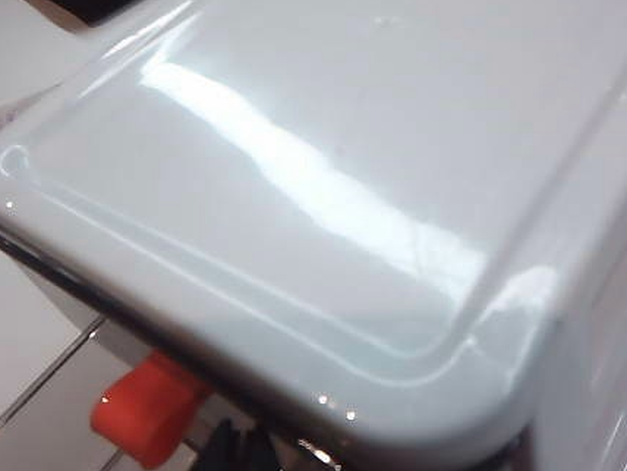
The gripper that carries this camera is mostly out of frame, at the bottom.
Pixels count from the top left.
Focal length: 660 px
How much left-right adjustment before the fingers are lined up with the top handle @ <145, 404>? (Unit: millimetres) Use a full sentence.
Centering the tool tip on the top handle @ <145, 404> calls for a sideways translation of 21 millimetres left.
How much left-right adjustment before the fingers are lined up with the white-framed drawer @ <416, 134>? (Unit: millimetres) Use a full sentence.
Centering the tool tip on the white-framed drawer @ <416, 134> calls for a sideways translation of 28 millimetres right.
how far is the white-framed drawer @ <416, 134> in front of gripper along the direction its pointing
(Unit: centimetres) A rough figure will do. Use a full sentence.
In the gripper's forward direction, the gap from the tips to the white-framed drawer @ <416, 134> measures 5 centimetres.
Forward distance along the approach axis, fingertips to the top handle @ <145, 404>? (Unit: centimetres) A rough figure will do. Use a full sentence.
The remaining forward travel before the fingers are even with the top handle @ <145, 404> is 2 centimetres.
